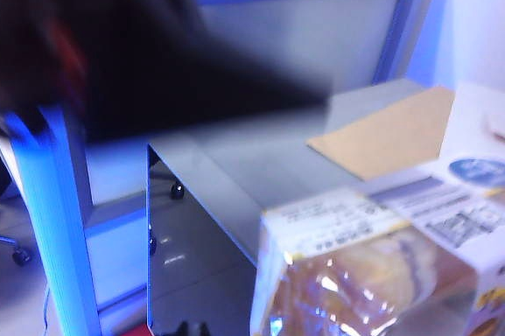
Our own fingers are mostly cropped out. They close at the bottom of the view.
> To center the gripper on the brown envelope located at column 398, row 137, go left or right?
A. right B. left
A. right
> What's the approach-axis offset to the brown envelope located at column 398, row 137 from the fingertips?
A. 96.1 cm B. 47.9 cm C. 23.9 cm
C. 23.9 cm
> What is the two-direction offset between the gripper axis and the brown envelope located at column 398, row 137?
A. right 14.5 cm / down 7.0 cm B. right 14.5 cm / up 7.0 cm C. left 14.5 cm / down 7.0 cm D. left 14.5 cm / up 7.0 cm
A. right 14.5 cm / down 7.0 cm
